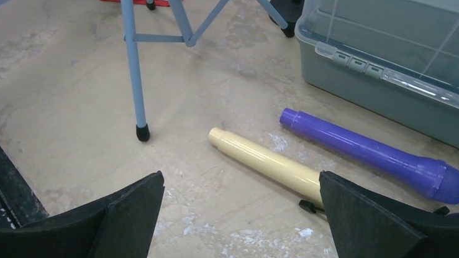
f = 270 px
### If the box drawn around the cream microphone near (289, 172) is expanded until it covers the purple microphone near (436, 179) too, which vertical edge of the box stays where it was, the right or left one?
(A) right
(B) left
B

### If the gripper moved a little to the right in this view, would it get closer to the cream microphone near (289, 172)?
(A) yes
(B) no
A

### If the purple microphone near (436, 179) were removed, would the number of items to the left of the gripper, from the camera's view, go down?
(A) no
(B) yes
A

